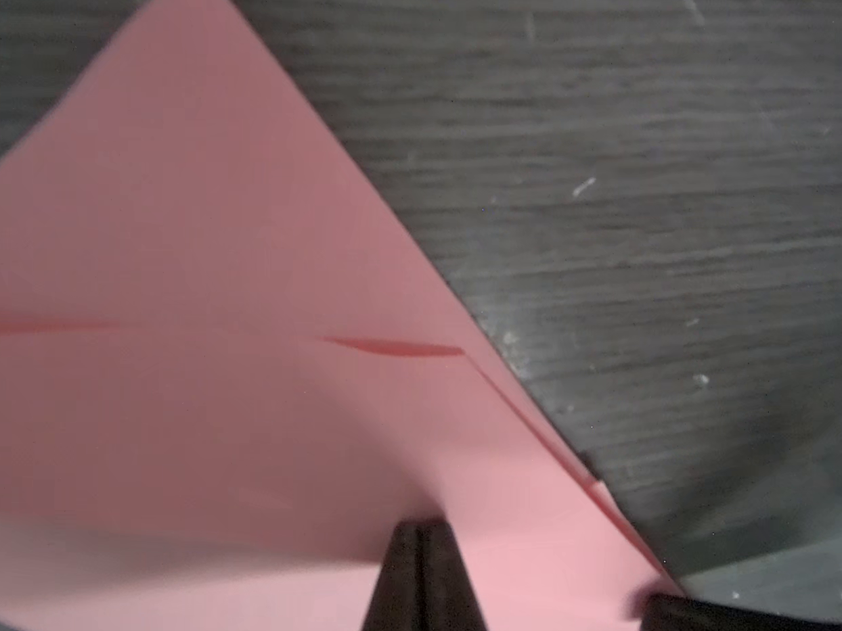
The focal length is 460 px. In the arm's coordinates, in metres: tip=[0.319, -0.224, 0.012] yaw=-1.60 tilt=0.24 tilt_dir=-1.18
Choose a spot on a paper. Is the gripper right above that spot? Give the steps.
Paper: at (124, 419)
Where the gripper would land: (408, 543)
Error right in the picture ≈ -0.046 m
Error up in the picture ≈ 0.038 m
Picture right, in the arm's axes = (cos(yaw), sin(yaw)) = (cos(-1.60), sin(-1.60)) = (-0.029, -1.000)
Picture up, in the arm's axes = (-sin(yaw), cos(yaw)) = (1.000, -0.029)
Move = error right × picture right + error up × picture up = -0.046 × (-0.029, -1.000) + 0.038 × (1.000, -0.029) = (0.039, 0.045) m
Goal = tip + move = (0.319, -0.224) + (0.039, 0.045) = (0.358, -0.179) m
Distance to move = √(0.039² + 0.045²) = 0.060 m
Lined up (within 0.02 m)? 0.060 ≥ 0.02, so no
